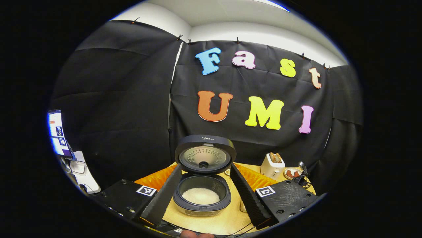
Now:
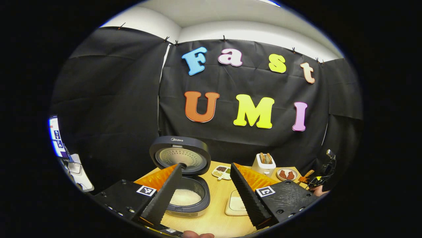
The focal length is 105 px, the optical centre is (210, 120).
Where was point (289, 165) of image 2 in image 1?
[294, 165]
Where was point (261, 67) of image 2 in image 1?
[273, 71]
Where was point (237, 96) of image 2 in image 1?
[249, 98]
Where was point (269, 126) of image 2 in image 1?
[278, 127]
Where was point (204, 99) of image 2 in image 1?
[218, 99]
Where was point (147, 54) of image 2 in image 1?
[160, 50]
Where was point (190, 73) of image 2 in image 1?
[204, 73]
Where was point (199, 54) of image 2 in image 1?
[213, 54]
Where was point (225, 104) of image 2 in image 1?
[237, 105]
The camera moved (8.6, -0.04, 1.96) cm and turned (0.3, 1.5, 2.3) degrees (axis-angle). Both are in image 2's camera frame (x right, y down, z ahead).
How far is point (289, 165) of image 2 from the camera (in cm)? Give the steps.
In image 1: (294, 165)
Lens distortion: too large to triangulate
Estimated depth ~ 68.0 cm
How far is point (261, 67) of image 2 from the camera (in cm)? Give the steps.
In image 1: (273, 71)
Lens distortion: too large to triangulate
Estimated depth ~ 76.5 cm
